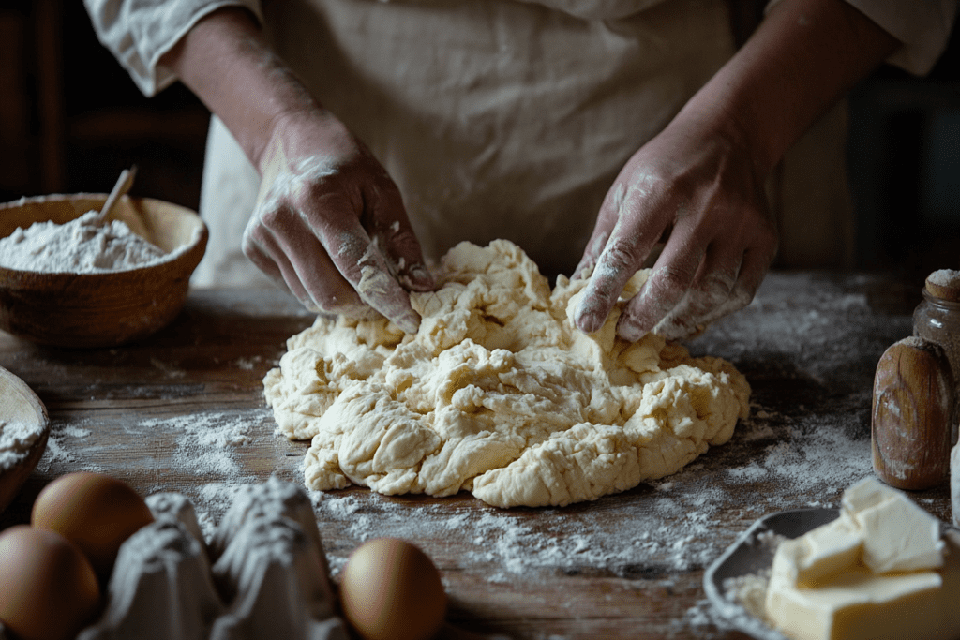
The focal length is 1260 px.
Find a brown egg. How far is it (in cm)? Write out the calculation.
Location: (91, 514)
Endpoints: (37, 496), (136, 529)
Apparent span = √((136 - 37)² + (529 - 496)²) = 104 px
Physical span ≈ 5.5 cm
Depth = focal length × physical span / apparent span = 1260 × 5.5 / 104 = 66.6 cm
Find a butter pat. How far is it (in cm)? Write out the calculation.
Location: (892, 528)
Endpoints: (848, 488), (935, 567)
Apparent span = √((935 - 848)² + (567 - 488)²) = 118 px
Physical span ≈ 6.0 cm
Depth = focal length × physical span / apparent span = 1260 × 6.0 / 118 = 64.1 cm
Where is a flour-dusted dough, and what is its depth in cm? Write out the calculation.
Location: (498, 394)
Endpoints: (264, 382), (748, 397)
Apparent span = √((748 - 264)² + (397 - 382)²) = 484 px
Physical span ≈ 32.0 cm
Depth = focal length × physical span / apparent span = 1260 × 32.0 / 484 = 83.3 cm
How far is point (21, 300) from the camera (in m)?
0.932
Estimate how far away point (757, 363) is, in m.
0.960
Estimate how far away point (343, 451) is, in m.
0.790
